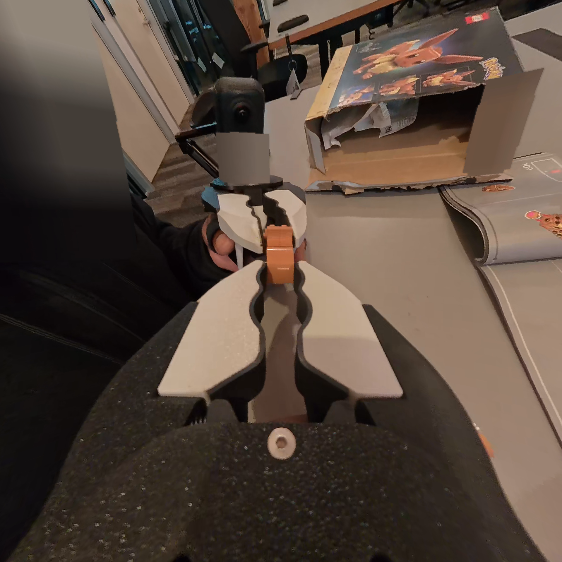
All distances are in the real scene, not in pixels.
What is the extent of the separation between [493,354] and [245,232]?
0.230 m

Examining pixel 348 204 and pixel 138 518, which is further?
pixel 348 204

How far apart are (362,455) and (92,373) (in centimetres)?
24.4

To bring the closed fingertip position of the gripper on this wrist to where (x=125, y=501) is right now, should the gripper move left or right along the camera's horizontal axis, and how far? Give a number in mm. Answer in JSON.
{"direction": "left", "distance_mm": 27}

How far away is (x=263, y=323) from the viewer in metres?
0.278

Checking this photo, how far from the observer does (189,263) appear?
1.115 feet

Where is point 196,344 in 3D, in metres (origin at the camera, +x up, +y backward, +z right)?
(-0.020, -0.076, -0.027)

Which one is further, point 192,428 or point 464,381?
point 464,381

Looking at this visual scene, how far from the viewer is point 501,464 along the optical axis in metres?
0.165

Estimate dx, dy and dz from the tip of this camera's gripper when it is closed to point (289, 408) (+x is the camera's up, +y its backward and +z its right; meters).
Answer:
(-0.129, -0.077, 0.008)

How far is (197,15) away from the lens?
5.960 feet

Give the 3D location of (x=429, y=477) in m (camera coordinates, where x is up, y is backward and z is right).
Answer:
(-0.038, -0.045, 0.029)

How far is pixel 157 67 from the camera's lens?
9.515 feet

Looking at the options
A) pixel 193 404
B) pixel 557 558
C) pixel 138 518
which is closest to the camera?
pixel 138 518

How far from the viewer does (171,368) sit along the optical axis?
68mm

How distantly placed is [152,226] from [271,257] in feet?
1.010

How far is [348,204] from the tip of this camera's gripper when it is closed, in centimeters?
24.7

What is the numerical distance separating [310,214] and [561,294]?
27.5cm

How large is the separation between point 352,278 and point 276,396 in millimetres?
153

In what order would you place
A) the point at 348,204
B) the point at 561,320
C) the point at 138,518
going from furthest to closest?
the point at 348,204
the point at 561,320
the point at 138,518

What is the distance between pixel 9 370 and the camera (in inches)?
6.46

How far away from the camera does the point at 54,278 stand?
199 mm

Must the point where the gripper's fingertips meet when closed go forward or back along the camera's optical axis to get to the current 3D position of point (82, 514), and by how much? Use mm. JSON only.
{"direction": "back", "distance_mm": 104}

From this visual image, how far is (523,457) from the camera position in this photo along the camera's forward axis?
0.164m

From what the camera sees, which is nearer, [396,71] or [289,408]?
[289,408]

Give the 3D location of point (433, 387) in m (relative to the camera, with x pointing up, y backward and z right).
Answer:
(-0.030, -0.065, 0.042)

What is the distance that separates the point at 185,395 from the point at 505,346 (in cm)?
25.9
